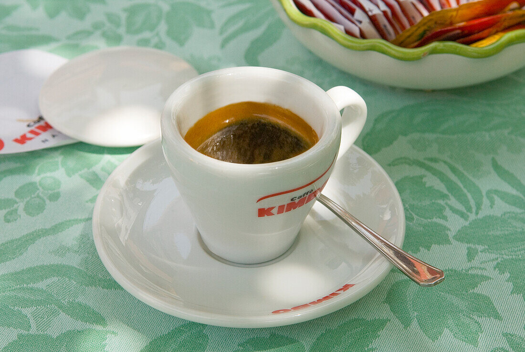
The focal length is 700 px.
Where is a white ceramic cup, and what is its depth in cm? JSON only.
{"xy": [260, 188], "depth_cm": 23.2}
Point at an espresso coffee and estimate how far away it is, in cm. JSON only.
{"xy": [251, 133], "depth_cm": 28.0}
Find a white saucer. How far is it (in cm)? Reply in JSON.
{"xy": [237, 292], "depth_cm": 25.3}
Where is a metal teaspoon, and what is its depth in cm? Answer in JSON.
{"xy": [388, 248], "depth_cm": 25.4}
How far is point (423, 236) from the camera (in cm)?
28.9
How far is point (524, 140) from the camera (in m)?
0.340
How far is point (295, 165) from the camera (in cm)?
23.1
